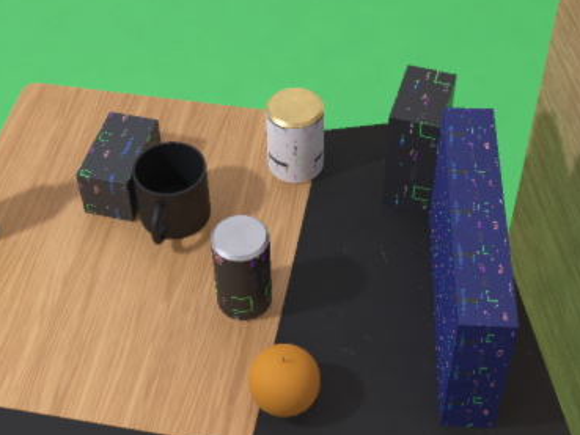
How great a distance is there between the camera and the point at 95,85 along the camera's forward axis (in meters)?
2.77

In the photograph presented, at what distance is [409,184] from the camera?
4.335ft

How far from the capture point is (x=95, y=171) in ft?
4.28

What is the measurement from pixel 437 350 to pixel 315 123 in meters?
0.32

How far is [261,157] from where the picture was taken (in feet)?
4.66

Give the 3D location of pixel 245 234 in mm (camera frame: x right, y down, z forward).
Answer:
(-49, 19, 1175)

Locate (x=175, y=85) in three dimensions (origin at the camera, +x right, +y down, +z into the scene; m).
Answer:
(-0.303, -0.349, 2.765)

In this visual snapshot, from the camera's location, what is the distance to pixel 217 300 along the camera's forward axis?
49.21 inches

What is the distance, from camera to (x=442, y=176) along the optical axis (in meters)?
1.20

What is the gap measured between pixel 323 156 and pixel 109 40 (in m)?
1.65

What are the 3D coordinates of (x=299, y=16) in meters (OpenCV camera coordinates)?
(0.027, -0.567, 2.945)

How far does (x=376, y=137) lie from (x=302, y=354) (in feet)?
1.35

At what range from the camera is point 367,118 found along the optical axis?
267.5 centimetres

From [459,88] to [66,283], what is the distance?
1.68m

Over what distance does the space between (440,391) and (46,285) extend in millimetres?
490

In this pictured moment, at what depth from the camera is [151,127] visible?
1354mm

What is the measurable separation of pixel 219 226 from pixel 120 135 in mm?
243

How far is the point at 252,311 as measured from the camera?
48.51 inches
